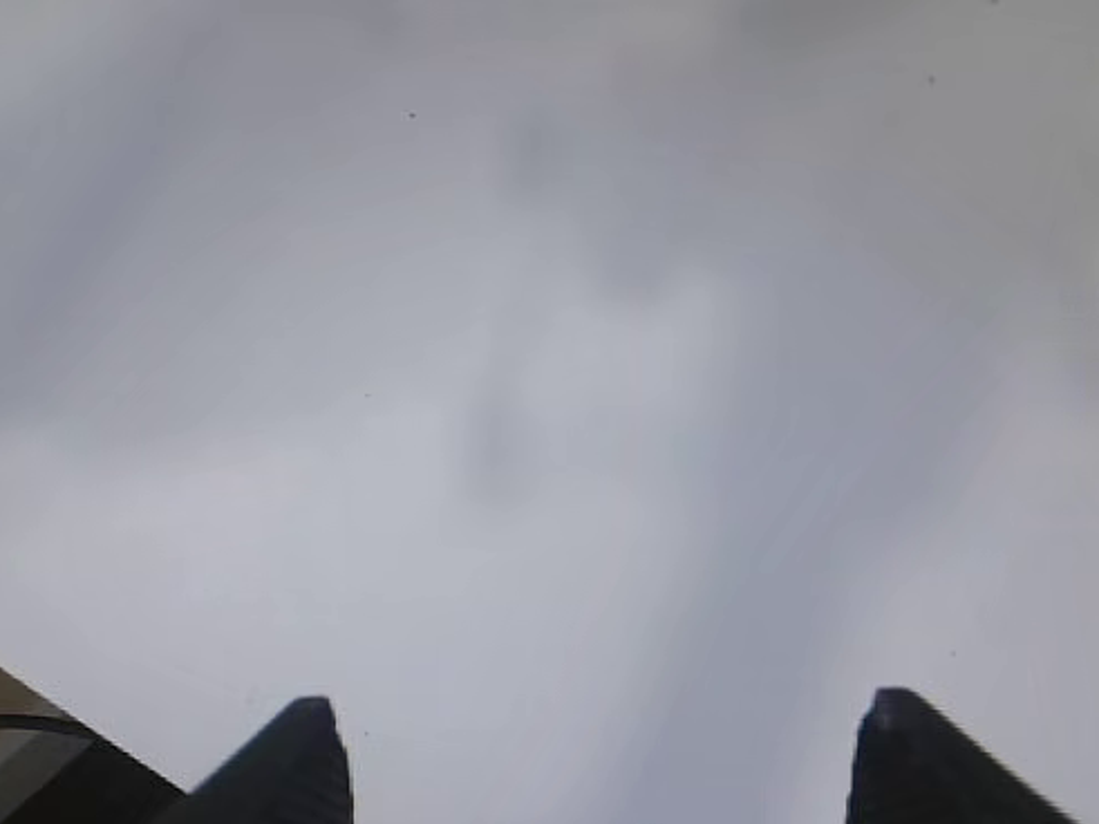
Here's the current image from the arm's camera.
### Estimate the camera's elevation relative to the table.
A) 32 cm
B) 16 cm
A)

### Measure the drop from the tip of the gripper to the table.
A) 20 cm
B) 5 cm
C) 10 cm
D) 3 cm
A)

